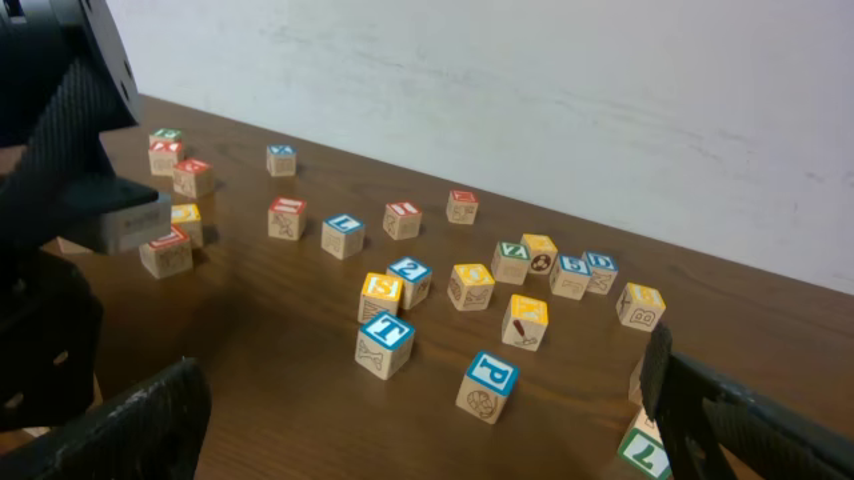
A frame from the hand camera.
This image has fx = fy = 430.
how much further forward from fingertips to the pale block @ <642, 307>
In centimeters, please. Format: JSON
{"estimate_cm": 27.0}
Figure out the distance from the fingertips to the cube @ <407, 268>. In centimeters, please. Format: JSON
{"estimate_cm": 27.8}
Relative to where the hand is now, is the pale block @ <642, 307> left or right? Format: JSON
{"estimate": "right"}
